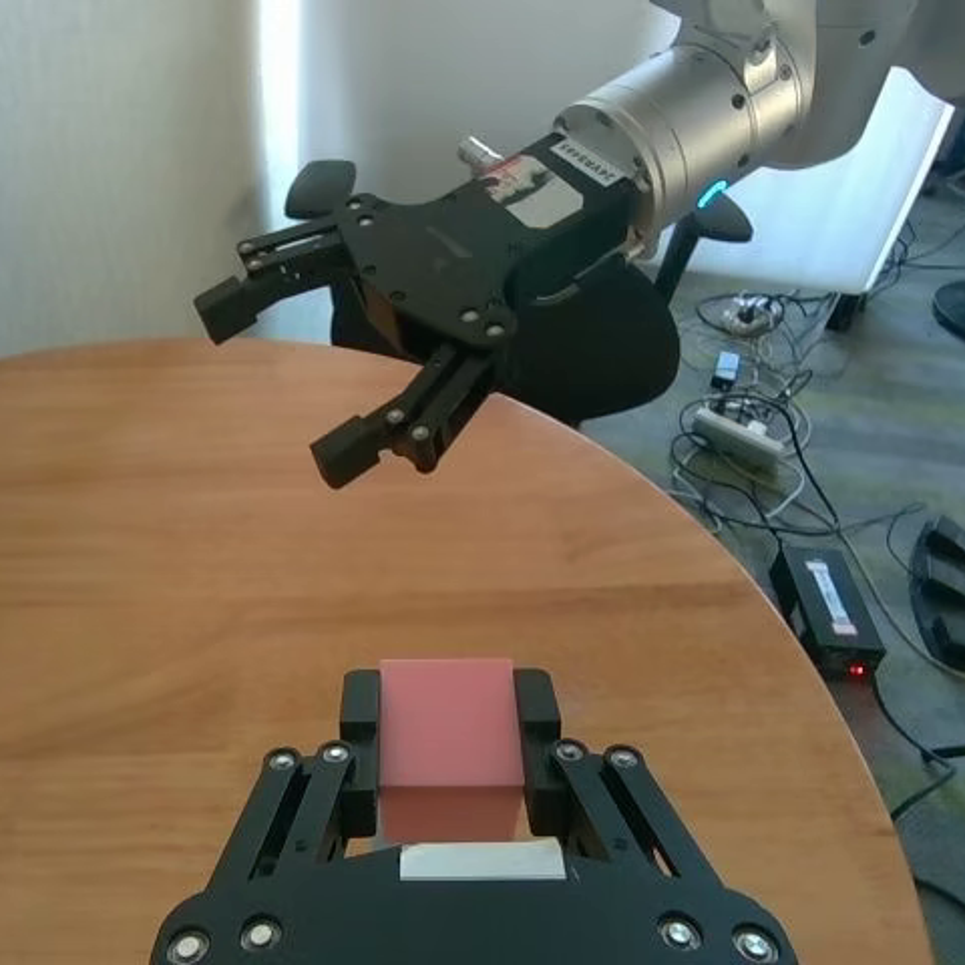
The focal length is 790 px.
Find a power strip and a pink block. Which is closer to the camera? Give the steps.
Power strip: pixel (736, 441), depth: about 159.2 cm
Pink block: pixel (451, 728), depth: about 15.6 cm
Compare the depths: 15.6 < 159.2
Closer: pink block
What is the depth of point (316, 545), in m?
0.38
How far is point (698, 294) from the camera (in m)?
2.21
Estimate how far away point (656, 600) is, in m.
0.36
